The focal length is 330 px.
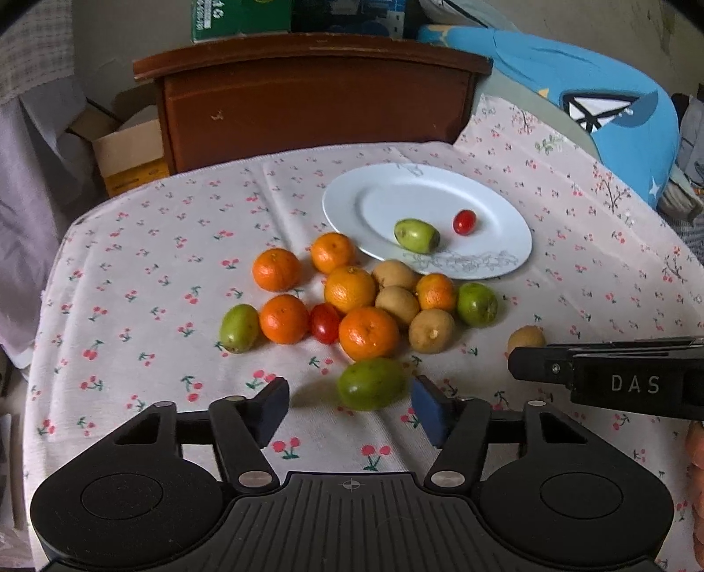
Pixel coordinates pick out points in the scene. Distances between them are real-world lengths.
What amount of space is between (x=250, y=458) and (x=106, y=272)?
25.7cm

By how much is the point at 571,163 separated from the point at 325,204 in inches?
12.16

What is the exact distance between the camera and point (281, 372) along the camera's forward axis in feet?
0.594

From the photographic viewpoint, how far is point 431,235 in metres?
0.242

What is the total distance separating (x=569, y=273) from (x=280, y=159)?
354 mm

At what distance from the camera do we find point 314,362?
186 millimetres

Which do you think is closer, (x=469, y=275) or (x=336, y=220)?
(x=469, y=275)

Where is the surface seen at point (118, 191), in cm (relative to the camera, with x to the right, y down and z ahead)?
(-39.7, -19.1, 42.8)

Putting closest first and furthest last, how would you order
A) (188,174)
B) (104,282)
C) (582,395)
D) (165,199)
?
(582,395) → (104,282) → (165,199) → (188,174)

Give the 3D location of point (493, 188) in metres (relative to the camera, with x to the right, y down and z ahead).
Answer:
(0.182, -0.150, 0.380)

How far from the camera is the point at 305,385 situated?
0.176 meters

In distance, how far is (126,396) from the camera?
156 millimetres

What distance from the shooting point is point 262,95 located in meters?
0.326

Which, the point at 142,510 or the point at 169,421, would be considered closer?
the point at 142,510

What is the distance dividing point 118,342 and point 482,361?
24.1 centimetres

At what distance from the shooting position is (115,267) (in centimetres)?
23.2

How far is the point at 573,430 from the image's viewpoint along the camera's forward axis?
0.232 feet

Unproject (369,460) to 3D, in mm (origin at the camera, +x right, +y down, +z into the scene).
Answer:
(8, 76, 149)

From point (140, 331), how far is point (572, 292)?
346 mm

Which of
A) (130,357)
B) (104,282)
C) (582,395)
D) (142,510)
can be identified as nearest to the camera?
(142,510)

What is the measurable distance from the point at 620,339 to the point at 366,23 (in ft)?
2.080

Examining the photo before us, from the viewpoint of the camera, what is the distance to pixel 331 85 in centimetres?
34.6

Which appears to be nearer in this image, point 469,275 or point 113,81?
point 469,275
